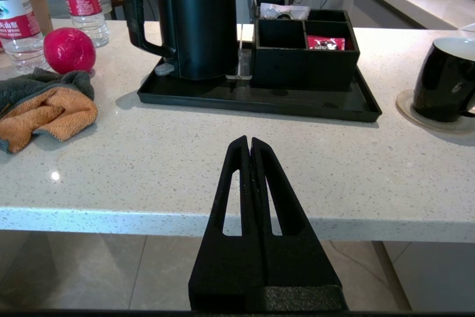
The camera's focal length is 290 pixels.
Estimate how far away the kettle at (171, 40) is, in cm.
45.7
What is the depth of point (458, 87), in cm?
37.1
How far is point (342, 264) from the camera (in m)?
1.169
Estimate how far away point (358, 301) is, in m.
1.067
